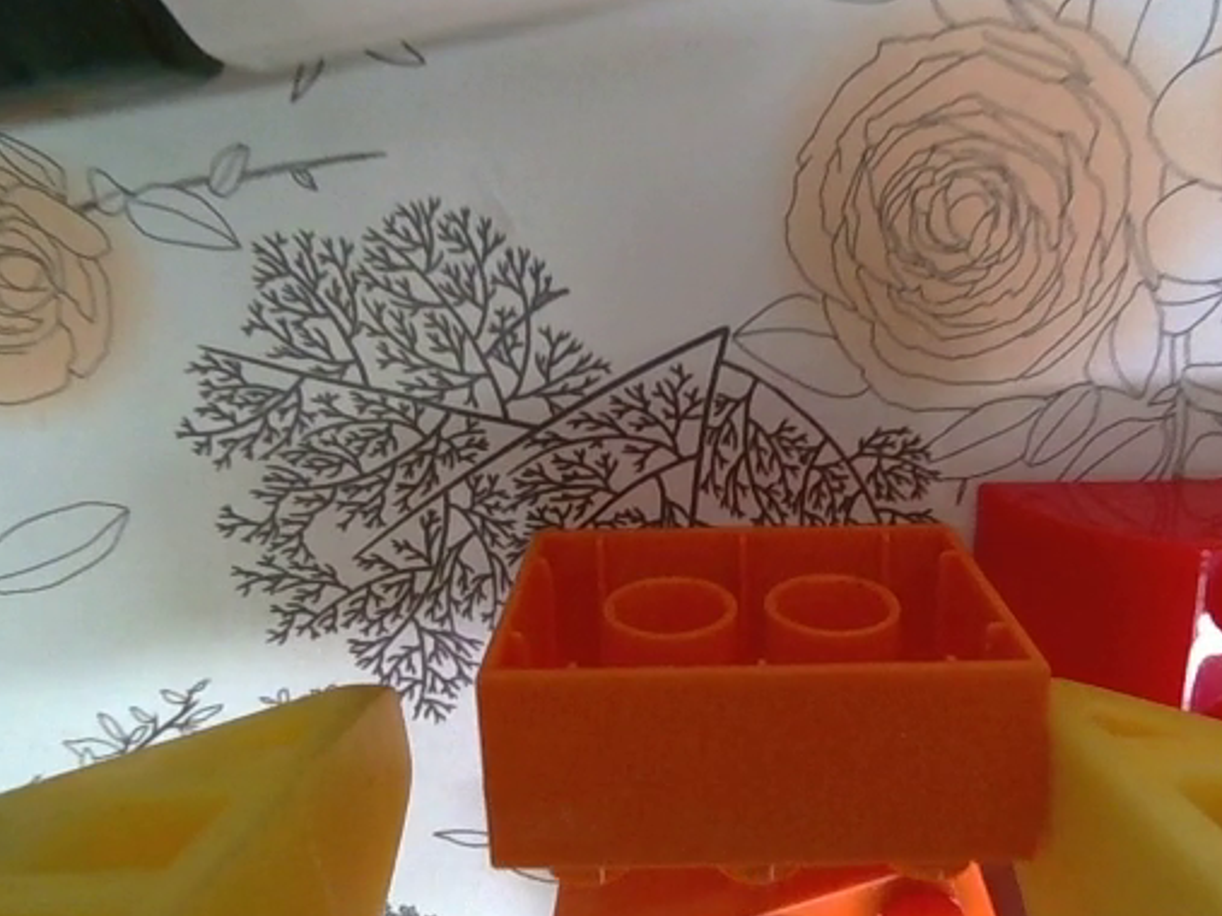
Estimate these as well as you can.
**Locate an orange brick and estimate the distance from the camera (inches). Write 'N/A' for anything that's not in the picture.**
765,705, 3.0in

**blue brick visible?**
No

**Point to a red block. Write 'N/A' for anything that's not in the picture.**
1218,584

